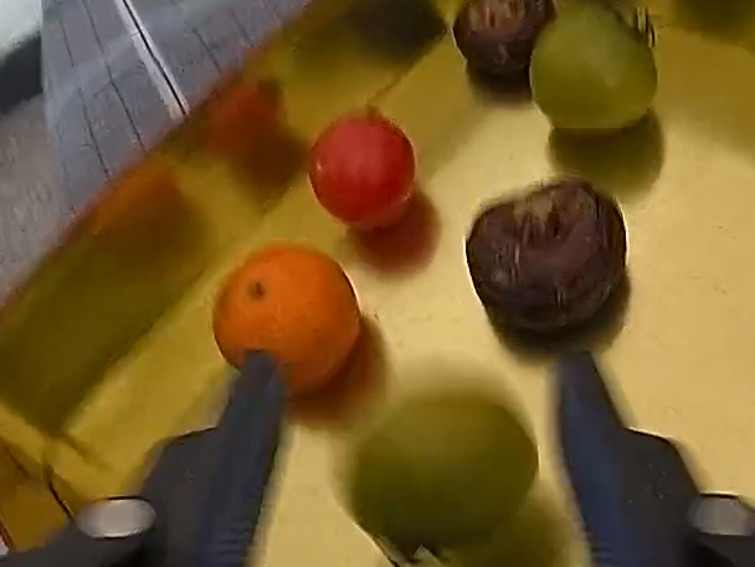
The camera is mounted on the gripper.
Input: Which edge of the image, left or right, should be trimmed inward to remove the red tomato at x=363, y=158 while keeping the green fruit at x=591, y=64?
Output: Left.
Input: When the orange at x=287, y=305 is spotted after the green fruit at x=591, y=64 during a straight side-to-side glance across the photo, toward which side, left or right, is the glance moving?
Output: Left.
